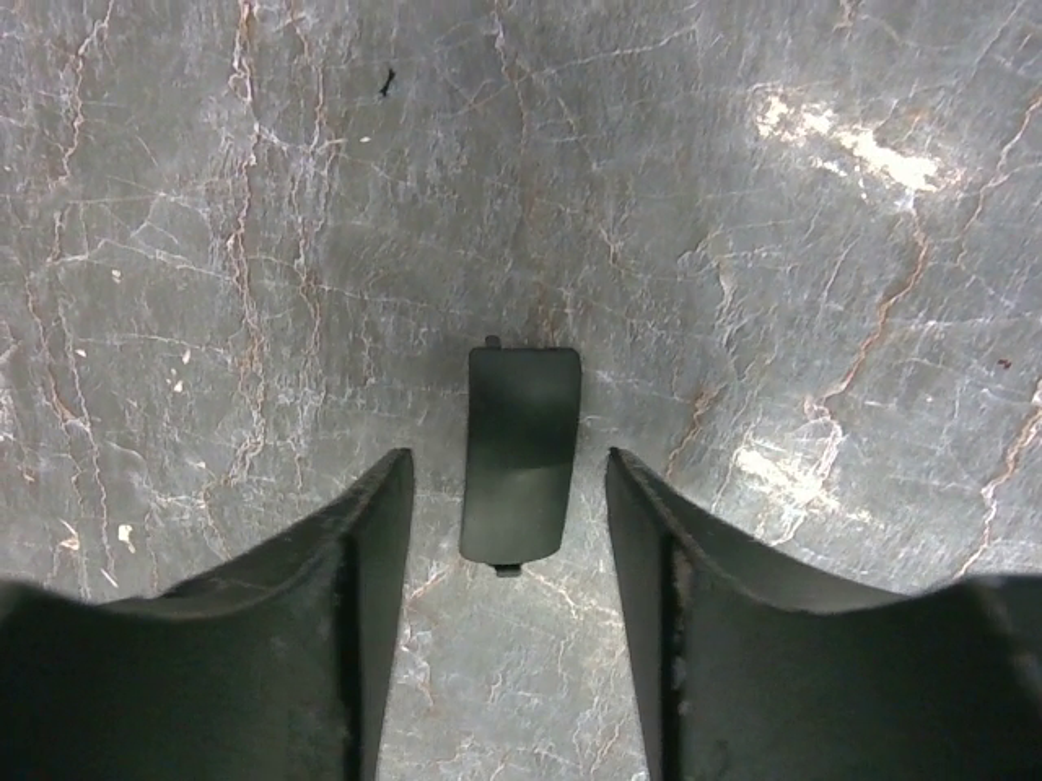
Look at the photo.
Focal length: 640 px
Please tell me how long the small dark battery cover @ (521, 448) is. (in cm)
Best guess, 5.7 centimetres.
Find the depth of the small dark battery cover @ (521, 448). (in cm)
Roughly 15.2 centimetres from the viewpoint.
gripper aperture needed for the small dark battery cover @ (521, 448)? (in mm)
26 millimetres or so.
